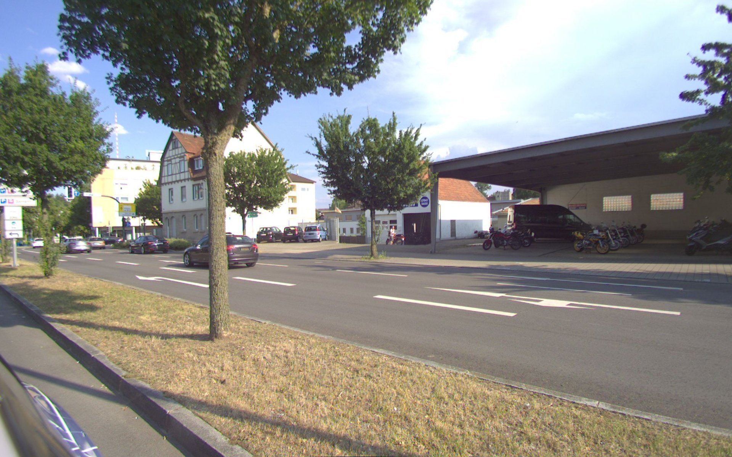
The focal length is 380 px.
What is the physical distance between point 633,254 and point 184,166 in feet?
125

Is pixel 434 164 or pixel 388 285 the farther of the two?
pixel 434 164

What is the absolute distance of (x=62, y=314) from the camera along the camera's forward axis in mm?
6444

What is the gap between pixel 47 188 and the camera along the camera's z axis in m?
11.6

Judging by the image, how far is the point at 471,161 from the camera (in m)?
19.3

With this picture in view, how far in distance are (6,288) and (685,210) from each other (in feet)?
126

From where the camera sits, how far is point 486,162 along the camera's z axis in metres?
18.7

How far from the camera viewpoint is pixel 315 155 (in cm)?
1973

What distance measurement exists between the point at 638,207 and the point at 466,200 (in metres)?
13.7

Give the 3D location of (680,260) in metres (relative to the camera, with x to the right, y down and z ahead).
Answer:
(11.97, 1.20, 14.22)

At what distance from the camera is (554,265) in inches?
564

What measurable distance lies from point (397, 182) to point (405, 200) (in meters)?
1.15

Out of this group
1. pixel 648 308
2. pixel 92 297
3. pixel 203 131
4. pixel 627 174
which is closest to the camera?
pixel 203 131

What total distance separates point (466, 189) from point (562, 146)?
76.1 feet

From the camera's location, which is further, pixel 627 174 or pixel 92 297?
pixel 627 174

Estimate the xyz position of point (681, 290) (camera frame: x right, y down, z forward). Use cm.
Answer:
(734, 141, 869)

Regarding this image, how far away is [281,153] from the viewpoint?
1077 inches

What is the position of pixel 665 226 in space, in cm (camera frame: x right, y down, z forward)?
(2356, -6, 2940)

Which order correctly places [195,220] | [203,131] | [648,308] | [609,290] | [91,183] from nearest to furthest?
[203,131] < [648,308] < [609,290] < [91,183] < [195,220]

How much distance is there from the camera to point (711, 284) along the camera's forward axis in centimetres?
953

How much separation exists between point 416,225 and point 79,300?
37944 millimetres

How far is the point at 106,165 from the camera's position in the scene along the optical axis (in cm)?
1275

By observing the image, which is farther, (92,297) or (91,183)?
(91,183)
